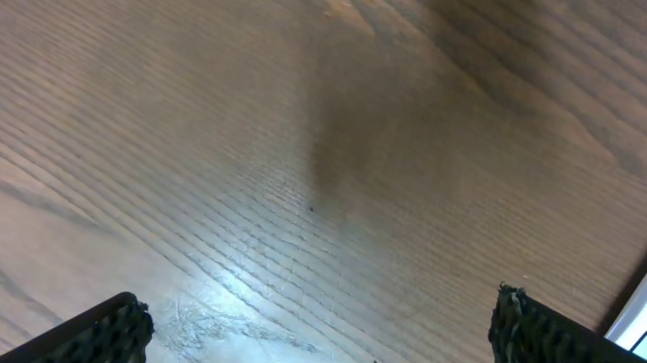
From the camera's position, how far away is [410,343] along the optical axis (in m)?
0.219

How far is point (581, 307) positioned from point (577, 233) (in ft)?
0.144

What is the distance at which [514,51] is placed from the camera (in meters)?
0.218

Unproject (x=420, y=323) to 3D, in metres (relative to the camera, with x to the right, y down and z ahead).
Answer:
(0.058, 0.085, 0.219)

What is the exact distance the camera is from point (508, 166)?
8.58 inches

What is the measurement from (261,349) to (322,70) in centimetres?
17.3

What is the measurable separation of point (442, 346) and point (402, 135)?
0.129 metres

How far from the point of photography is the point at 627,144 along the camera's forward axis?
21.6 cm

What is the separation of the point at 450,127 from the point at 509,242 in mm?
77

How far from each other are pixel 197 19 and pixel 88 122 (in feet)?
0.304

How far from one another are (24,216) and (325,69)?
0.685ft

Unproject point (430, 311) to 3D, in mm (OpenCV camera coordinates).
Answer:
(63, 78, 219)

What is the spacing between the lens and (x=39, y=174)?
0.742 ft

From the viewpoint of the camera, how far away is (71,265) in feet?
0.740

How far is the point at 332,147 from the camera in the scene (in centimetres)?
22.1

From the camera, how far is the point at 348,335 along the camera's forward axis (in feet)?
0.723

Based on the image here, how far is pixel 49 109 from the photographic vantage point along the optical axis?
0.226 meters

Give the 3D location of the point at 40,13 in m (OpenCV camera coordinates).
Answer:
(-0.176, -0.105, 0.226)
